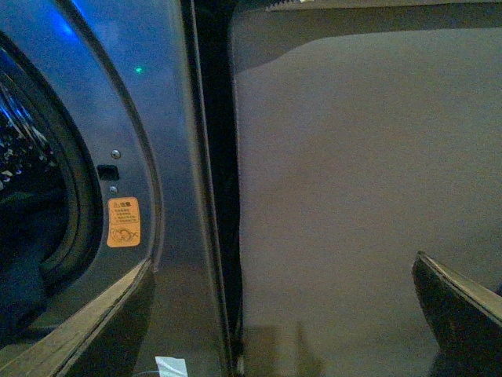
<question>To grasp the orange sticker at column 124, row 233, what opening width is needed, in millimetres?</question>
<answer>33</answer>
